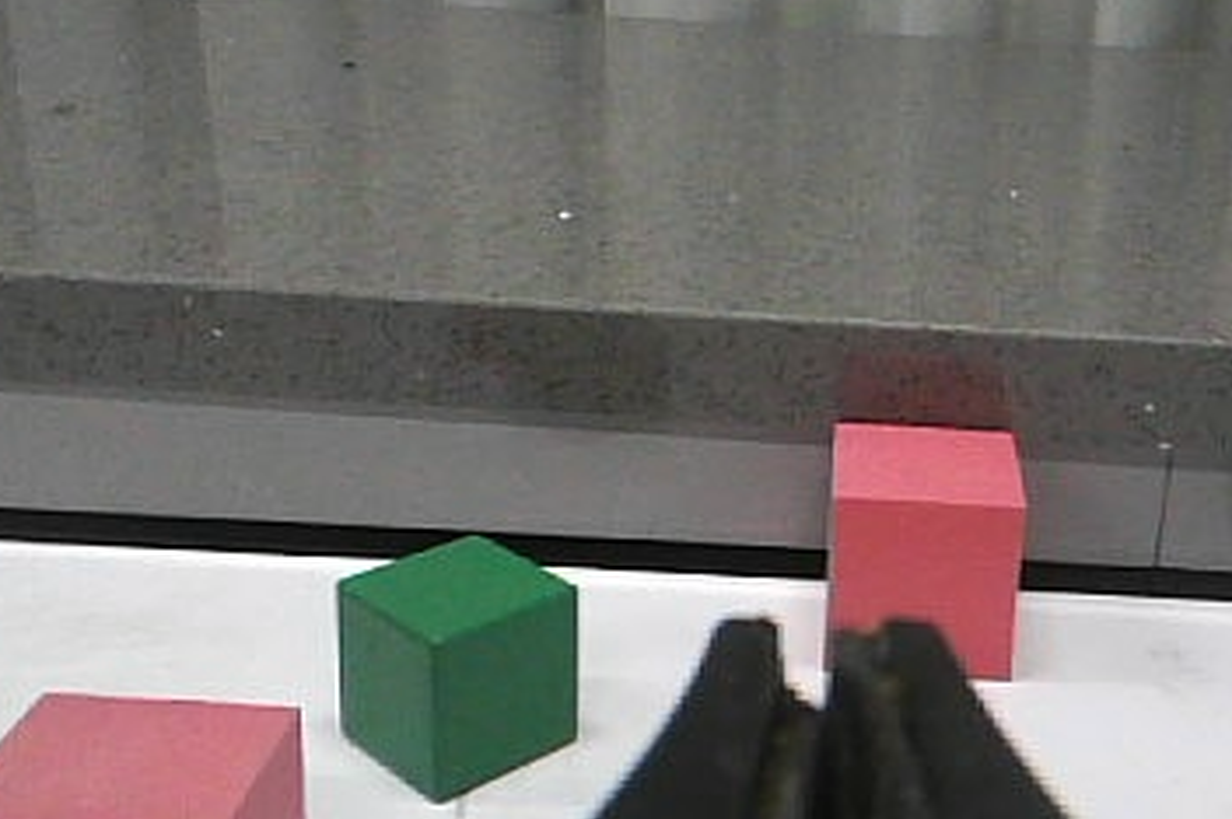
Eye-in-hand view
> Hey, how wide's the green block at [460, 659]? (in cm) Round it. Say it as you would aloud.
Six centimetres
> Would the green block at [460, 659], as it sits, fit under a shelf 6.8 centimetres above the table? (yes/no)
Yes
